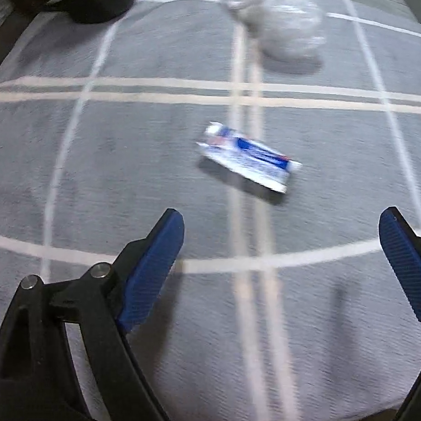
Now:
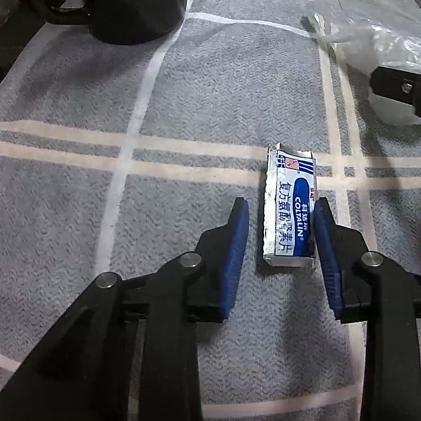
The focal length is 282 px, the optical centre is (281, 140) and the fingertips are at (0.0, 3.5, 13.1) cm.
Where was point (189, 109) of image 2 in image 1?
[131, 58]
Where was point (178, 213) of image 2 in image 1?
[116, 120]
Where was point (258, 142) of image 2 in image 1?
[176, 75]
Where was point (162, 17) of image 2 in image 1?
[117, 2]
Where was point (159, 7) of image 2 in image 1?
out of view
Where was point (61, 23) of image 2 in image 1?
[51, 11]
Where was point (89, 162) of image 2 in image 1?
[63, 96]
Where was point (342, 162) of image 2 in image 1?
[238, 87]
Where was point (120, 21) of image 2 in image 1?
[89, 7]
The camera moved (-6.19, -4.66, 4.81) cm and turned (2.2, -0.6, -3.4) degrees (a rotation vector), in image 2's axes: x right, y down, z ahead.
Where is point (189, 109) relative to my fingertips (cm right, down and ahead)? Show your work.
Match in image 1: (131, 58)
Lens distortion: too large to triangulate
Estimated depth ≈ 14.9 cm
Right of the camera ≈ -5.1 cm
Down from the camera ≈ -1.7 cm
From the fingertips = (right, down, depth) - fingertips = (-5.1, -1.7, 14.9) - (0.0, 3.5, 13.1) = (-5.1, -5.2, 1.8) cm
Between the fingers? no
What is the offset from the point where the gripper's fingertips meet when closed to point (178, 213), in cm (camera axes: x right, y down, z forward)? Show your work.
Match in image 1: (116, 120)
Lens distortion: too large to triangulate
Estimated depth ≈ 11.7 cm
Right of the camera ≈ -4.6 cm
Down from the camera ≈ 3.3 cm
From the fingertips = (right, down, depth) - fingertips = (-4.6, 3.3, 11.7) - (0.0, 3.5, 13.1) = (-4.6, -0.2, -1.4) cm
Between the fingers? maybe
